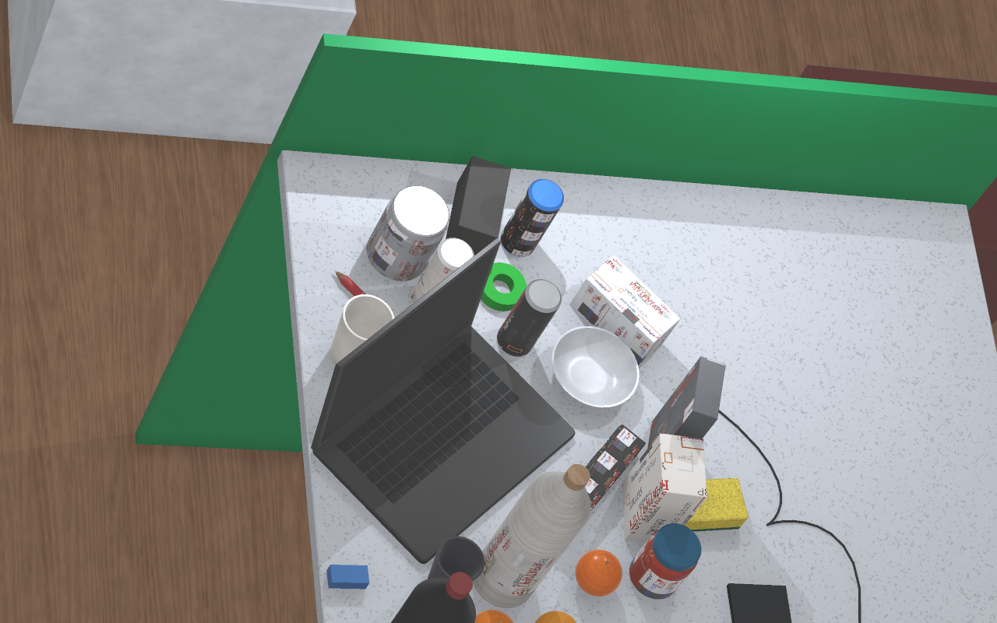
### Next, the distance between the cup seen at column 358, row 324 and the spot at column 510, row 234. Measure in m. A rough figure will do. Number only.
0.3

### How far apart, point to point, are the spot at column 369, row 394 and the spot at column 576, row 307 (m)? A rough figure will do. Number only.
0.4

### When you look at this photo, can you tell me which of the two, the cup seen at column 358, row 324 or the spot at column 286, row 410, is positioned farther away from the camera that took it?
spot at column 286, row 410

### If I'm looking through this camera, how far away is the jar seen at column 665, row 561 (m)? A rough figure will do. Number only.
4.3

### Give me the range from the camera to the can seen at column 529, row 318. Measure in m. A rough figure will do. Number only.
4.5

